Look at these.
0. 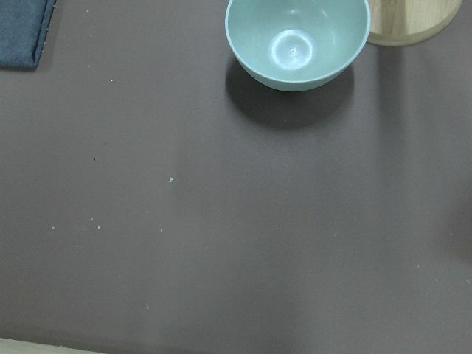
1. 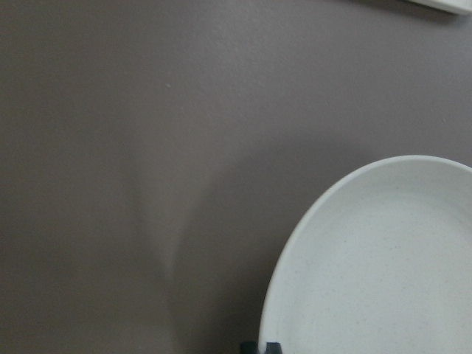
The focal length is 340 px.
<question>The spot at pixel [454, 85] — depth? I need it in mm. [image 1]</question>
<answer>285 mm</answer>
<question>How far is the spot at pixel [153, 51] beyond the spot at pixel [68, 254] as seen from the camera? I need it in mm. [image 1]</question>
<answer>32 mm</answer>
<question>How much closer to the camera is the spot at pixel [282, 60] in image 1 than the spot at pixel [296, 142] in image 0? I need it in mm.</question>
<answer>118 mm</answer>
